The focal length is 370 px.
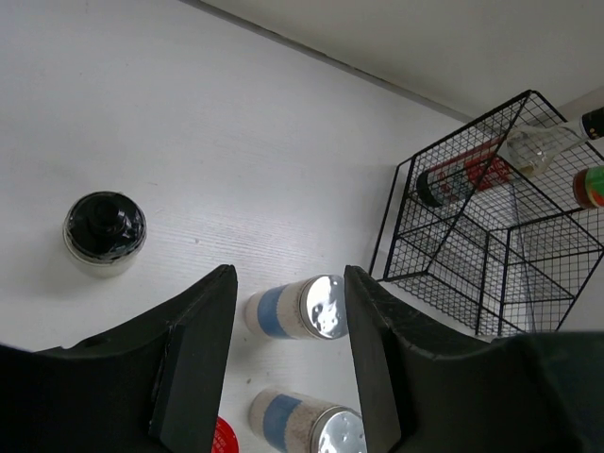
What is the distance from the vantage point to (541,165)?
1.493 feet

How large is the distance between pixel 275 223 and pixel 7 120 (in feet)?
1.00

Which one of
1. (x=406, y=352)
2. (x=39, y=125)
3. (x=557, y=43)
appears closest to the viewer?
(x=406, y=352)

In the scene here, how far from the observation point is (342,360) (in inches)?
19.21

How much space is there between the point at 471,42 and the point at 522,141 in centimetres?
25.2

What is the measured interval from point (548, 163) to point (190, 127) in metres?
0.45

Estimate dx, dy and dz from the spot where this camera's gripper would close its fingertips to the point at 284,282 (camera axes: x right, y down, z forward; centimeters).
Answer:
(-2.0, 4.9, 32.5)

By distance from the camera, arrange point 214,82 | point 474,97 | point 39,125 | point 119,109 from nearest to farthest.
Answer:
1. point 39,125
2. point 119,109
3. point 214,82
4. point 474,97

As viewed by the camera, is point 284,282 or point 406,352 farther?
point 284,282

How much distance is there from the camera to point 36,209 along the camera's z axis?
1.192 feet

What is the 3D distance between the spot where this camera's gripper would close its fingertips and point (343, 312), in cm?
19.4

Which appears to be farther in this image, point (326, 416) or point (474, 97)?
point (474, 97)

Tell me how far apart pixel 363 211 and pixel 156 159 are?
303 mm

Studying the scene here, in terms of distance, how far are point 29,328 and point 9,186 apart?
0.459 ft

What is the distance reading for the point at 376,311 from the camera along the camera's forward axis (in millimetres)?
93

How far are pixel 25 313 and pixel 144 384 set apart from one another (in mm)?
364

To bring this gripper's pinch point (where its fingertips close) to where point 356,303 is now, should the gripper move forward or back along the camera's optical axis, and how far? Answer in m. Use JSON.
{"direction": "back", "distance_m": 0.034}

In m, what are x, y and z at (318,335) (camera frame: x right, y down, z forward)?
(0.012, 0.090, 0.322)

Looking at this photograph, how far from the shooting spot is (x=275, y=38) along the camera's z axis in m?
0.57

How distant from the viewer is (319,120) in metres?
0.57

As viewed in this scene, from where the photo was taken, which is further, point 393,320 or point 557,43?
point 557,43

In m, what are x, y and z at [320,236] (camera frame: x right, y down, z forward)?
(0.022, 0.006, 0.519)

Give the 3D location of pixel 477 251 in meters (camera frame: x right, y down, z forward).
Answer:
(0.315, 0.036, 0.671)

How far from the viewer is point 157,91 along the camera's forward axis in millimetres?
454

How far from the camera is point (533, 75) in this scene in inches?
26.58

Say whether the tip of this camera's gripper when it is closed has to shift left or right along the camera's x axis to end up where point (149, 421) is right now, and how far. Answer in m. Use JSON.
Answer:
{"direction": "left", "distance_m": 0.023}

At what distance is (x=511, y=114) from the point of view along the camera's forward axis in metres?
0.46
